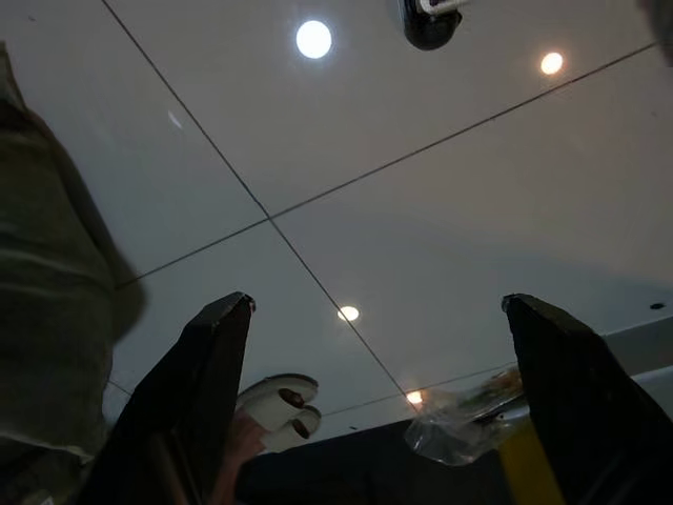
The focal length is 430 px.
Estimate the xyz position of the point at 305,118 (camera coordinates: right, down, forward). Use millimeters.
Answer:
(-51, -177, 567)

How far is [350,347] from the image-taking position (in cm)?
90.3

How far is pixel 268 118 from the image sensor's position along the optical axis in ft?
1.856

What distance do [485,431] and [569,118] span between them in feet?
2.486

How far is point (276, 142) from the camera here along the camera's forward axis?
1.931 feet

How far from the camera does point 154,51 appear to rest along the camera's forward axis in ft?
1.654

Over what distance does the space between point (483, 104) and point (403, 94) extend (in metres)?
0.111

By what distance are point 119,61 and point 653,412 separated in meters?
0.605

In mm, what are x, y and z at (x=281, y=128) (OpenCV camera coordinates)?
(-85, -166, 576)

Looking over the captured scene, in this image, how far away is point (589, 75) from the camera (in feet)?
1.802

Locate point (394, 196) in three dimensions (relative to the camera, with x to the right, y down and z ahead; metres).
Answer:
(0.080, -0.083, 0.655)

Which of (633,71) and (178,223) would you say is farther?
(178,223)

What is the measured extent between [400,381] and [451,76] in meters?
0.697

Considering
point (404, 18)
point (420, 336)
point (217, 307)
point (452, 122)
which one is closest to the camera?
point (217, 307)

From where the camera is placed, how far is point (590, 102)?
571mm

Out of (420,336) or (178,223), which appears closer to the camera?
(178,223)

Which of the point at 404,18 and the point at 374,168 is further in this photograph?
the point at 374,168

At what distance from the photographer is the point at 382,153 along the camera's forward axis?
1.987ft

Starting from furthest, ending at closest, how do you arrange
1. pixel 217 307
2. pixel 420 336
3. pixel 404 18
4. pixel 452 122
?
pixel 420 336 > pixel 452 122 > pixel 404 18 > pixel 217 307

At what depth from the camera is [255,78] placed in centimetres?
53.1

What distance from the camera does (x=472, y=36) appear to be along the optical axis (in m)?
0.509

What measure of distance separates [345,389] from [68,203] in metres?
0.700

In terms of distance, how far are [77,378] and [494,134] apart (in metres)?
0.682
